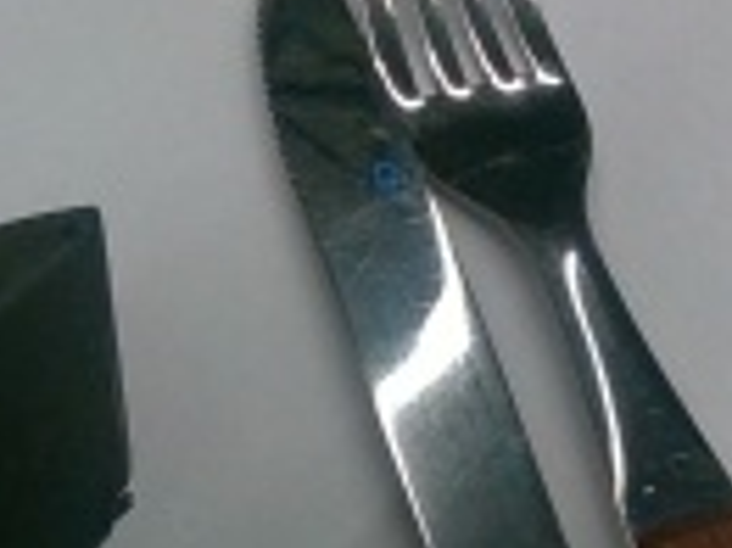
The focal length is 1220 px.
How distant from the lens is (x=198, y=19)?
0.564 ft

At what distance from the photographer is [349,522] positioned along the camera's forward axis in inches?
5.19

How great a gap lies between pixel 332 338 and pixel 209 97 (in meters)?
0.040

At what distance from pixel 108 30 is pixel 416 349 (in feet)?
0.221

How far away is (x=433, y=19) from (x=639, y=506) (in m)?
0.074

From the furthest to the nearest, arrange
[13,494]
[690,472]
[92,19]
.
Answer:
[92,19]
[690,472]
[13,494]

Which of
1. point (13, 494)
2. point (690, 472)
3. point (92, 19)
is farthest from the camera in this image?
point (92, 19)

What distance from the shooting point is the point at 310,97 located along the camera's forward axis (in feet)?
0.514

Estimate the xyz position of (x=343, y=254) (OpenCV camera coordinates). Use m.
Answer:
(-0.002, -0.002, 0.143)

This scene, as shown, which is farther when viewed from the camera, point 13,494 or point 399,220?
point 399,220

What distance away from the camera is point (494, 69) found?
0.161 m

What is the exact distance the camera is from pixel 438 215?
14.7 centimetres

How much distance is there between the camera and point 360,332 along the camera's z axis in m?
0.138

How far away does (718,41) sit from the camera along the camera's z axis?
0.166 m

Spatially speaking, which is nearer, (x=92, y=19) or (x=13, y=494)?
(x=13, y=494)

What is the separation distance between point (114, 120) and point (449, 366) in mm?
58

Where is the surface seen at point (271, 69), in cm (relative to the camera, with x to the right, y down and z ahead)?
(-1.2, -2.6, 16.0)

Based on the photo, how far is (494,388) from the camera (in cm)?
13.3

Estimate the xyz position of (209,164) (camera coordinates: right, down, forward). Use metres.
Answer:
(-0.019, -0.014, 0.158)

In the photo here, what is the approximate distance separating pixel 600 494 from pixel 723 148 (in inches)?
2.04

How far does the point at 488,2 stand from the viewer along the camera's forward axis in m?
0.169

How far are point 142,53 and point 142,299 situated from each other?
3.9 centimetres
